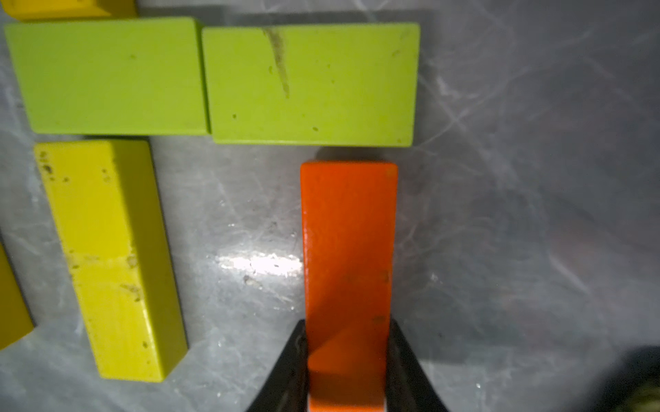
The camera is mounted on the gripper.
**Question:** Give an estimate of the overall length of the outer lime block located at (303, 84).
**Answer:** about 59 mm

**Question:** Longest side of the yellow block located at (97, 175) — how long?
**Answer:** about 87 mm

